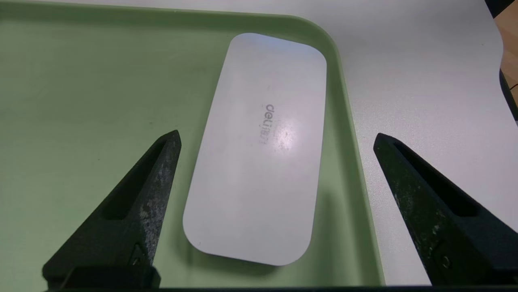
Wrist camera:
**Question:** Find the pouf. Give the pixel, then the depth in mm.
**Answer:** I don't see any pouf in this image.

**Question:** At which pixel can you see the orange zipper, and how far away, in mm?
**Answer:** This image doesn't seem to have an orange zipper in it.

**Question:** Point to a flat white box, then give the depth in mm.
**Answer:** column 259, row 150, 129 mm

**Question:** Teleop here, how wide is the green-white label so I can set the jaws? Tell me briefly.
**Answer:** I can't spot any green-white label.

